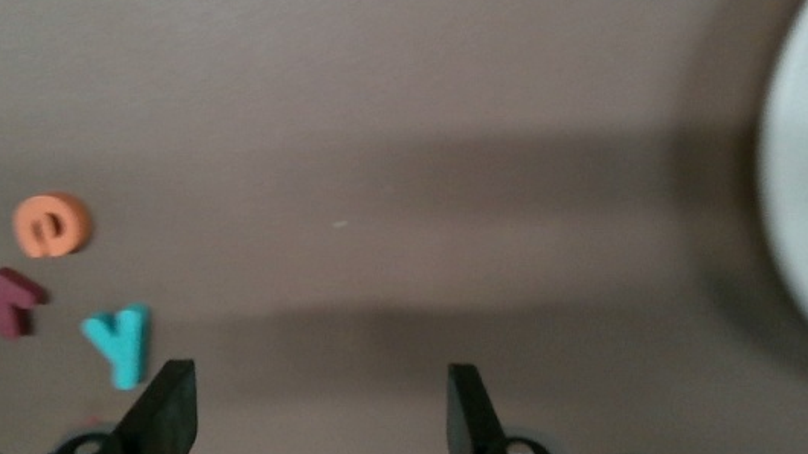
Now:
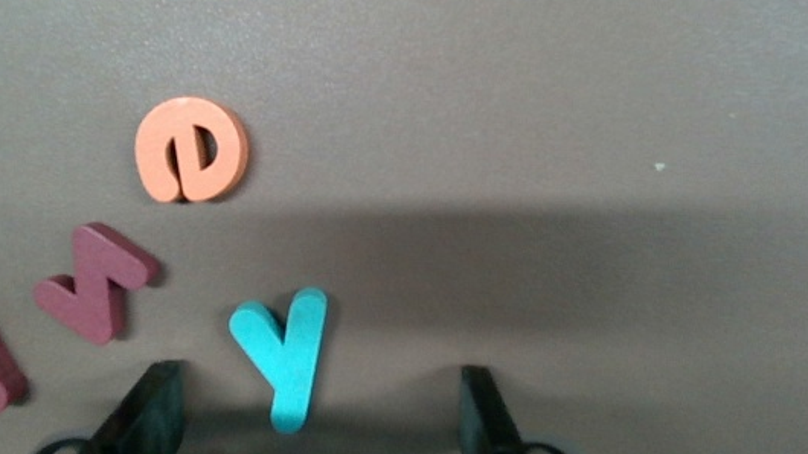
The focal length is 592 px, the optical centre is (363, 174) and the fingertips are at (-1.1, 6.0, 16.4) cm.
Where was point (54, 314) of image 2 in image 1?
out of view
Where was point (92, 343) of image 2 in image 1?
[7, 338]
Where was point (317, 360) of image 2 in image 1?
[139, 346]
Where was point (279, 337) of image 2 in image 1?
[112, 334]
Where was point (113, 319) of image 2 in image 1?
[16, 324]
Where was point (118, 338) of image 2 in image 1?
[21, 335]
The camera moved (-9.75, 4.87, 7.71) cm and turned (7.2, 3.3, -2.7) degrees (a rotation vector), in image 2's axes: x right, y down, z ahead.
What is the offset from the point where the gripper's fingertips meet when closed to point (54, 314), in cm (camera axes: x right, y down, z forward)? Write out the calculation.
In image 1: out of view, so can't triangulate
Estimated depth ≈ 14.4 cm
Right of the camera = (x − centre x) × depth / focal length = (54 − 363) × 14.4 / 592 = -7.5 cm
Down from the camera = (y − centre y) × depth / focal length = (314 − 174) × 14.4 / 592 = 3.4 cm
Offset = (right, down, depth) − fingertips = (-7.5, 3.4, 14.4) − (-1.1, 6.0, 16.4) = (-6.4, -2.6, -2.0) cm
Would closing now pinch that exact spot? no
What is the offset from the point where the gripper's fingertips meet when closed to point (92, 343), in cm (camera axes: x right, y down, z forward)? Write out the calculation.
In image 1: (7, 338)
Lens distortion: small
Without the rotation = (7, 338) rotated by (-7.2, -3.3, 2.7) degrees = (-68, 410)
Shift in x = -68 − 92 = -160 px
Pixels from centre = -68 − 363 = -431 px
Depth = (focal length × move right − pixels from centre × move ahead) / shift = (592 × (-9.75) − (-431) × 7.71) / (-160) = (-5772 − (-3323.01)) / (-160) = -2448.99 / (-160) = 15.3 cm
Right of the camera = (x − centre x) × depth / focal length = (92 − 363) × 15.3 / 592 = -7.0 cm
Down from the camera = (y − centre y) × depth / focal length = (343 − 174) × 15.3 / 592 = 4.4 cm
Offset = (right, down, depth) − fingertips = (-7.0, 4.4, 15.3) − (-1.1, 6.0, 16.4) = (-5.9, -1.6, -1.1) cm
Would closing now pinch that exact spot? no
